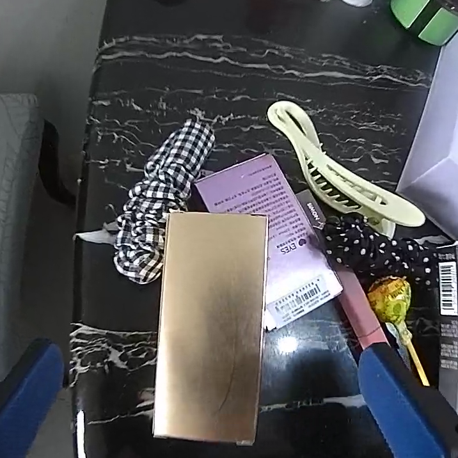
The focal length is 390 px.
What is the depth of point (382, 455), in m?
0.195
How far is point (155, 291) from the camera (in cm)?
20.6
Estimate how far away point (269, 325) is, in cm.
19.5
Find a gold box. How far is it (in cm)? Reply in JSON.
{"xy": [213, 274], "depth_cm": 16.4}
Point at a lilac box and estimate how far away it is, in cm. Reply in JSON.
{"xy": [302, 280], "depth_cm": 20.3}
